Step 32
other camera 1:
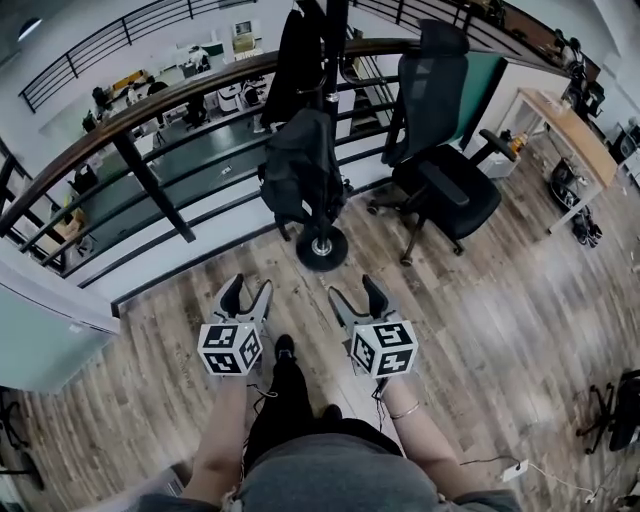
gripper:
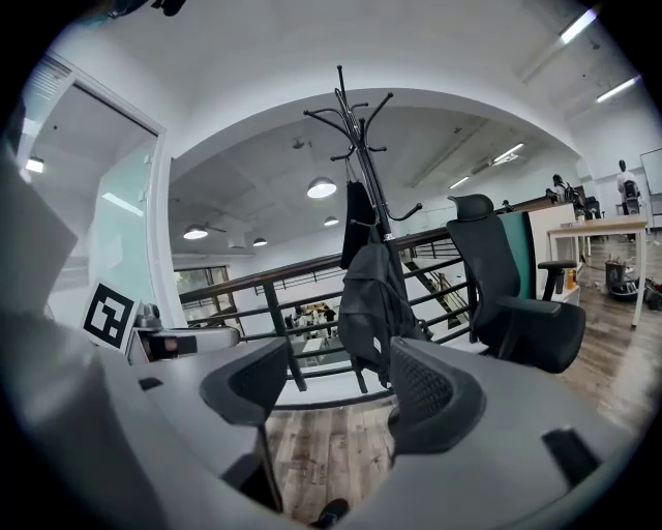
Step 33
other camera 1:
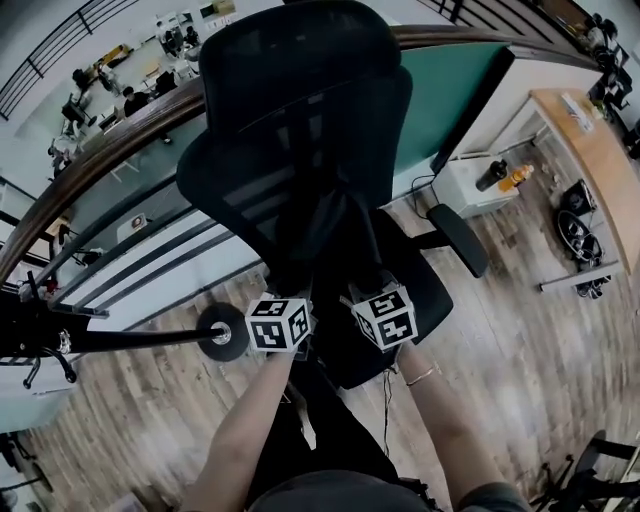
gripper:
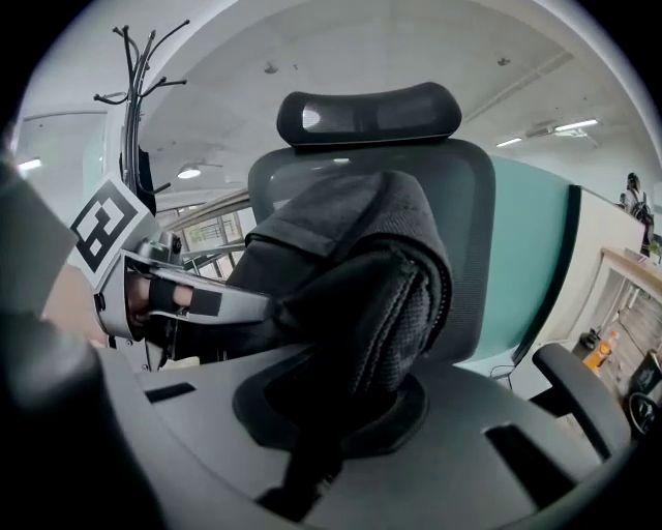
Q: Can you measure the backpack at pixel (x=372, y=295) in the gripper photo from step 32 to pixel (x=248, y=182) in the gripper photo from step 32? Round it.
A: 4.1 metres
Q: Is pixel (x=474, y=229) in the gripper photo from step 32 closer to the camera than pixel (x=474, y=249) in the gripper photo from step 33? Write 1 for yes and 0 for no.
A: 0
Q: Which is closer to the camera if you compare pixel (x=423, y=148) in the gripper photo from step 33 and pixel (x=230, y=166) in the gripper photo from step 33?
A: Pixel (x=423, y=148) in the gripper photo from step 33
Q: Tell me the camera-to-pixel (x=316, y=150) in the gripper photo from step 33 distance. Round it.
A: 0.3 metres
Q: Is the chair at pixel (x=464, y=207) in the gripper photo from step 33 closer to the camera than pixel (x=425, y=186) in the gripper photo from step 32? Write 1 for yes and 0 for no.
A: 1
